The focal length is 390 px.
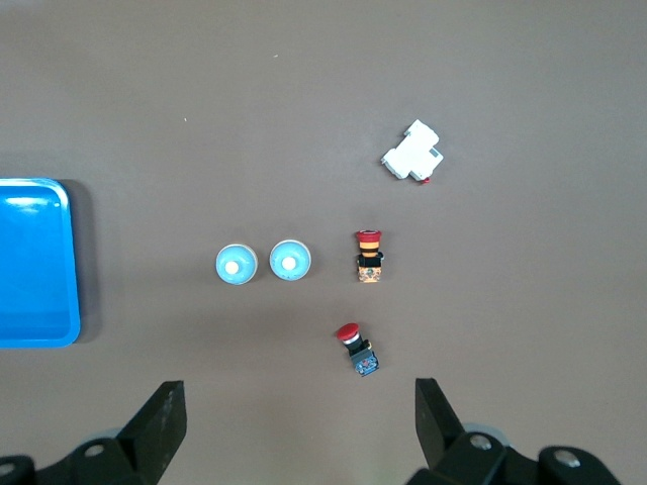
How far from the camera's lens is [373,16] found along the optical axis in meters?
0.574

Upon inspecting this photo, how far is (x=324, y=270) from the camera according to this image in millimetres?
620

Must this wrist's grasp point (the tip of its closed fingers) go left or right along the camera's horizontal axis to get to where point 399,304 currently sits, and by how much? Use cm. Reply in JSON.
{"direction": "right", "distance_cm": 12.9}

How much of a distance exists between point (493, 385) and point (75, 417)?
0.702m

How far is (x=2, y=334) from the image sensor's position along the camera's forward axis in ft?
2.025

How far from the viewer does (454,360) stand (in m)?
0.633

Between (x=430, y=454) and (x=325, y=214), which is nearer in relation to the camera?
(x=430, y=454)

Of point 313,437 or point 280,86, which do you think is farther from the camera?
point 313,437

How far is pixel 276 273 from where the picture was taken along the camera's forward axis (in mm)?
589

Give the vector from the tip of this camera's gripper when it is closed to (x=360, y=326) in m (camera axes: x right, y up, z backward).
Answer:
(0.066, -0.073, -0.466)

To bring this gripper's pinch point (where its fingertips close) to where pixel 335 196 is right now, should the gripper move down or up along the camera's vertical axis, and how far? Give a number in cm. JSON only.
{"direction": "up", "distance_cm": 13.3}

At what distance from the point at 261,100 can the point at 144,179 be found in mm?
220

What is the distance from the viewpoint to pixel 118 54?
58.5cm

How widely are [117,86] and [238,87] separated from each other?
185mm

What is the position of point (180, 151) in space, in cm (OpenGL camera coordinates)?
(-22.4, 14.4, -60.1)

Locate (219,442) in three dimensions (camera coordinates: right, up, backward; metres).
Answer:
(-0.179, -0.335, -0.656)

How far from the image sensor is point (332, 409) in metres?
0.646

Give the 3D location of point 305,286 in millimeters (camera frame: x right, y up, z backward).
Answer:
(-32, -67, -623)

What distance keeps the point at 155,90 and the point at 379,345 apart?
0.529m

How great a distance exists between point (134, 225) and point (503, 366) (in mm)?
634

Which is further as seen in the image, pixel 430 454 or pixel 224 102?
pixel 224 102

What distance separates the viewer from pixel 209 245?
2.025 feet

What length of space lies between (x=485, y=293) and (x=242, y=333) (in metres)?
0.396

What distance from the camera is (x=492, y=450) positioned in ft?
0.330

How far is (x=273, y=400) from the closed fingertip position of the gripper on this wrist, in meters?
0.527
